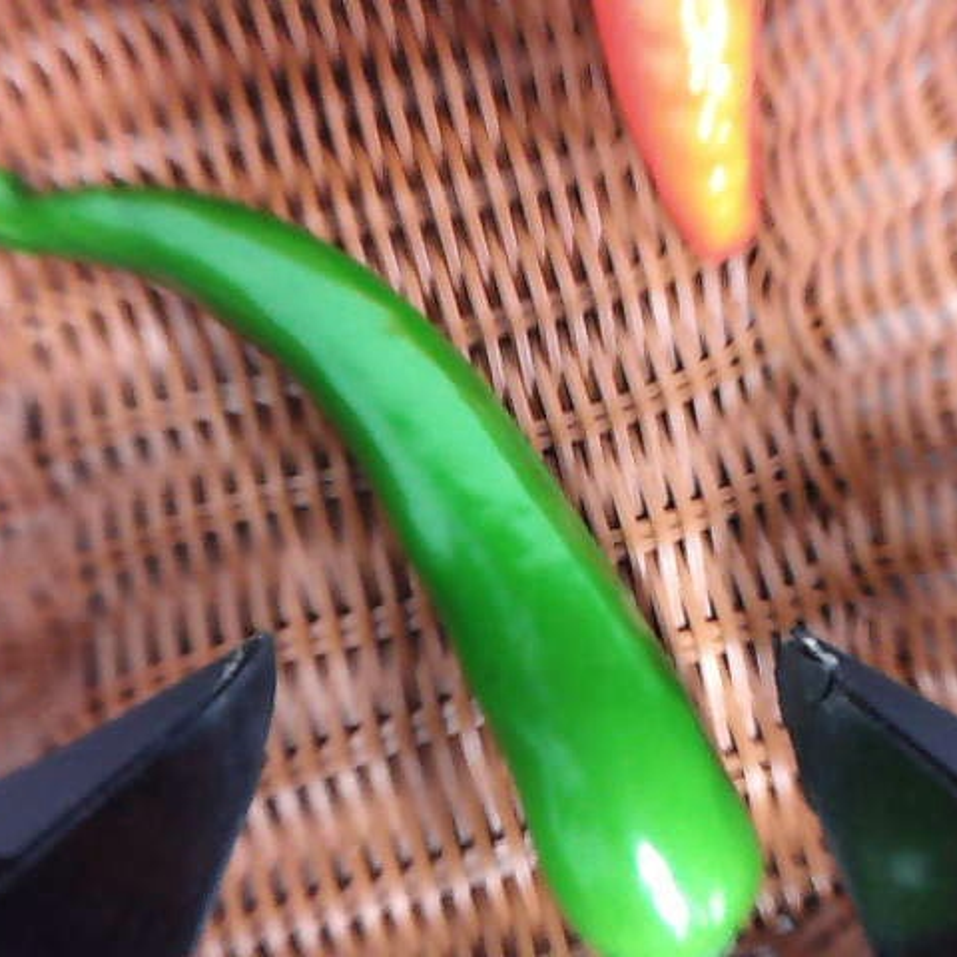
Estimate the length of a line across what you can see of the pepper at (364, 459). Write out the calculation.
Real span ≈ 14.5 cm
Endpoints: (134, 187), (748, 914)
Span in pixels = √((748 - 134)² + (914 - 187)²) = 952 px
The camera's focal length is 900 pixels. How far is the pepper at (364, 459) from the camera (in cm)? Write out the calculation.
Distance from the camera = focal length · real span / span in pixels = 900 · 14.5 / 952 = 13.7 cm
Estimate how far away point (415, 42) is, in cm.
16.6
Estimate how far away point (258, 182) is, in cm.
16.2
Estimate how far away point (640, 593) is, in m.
0.158
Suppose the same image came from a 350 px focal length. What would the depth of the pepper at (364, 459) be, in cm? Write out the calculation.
Distance from the camera = focal length · real span / span in pixels = 350 · 14.5 / 952 = 5.3 cm
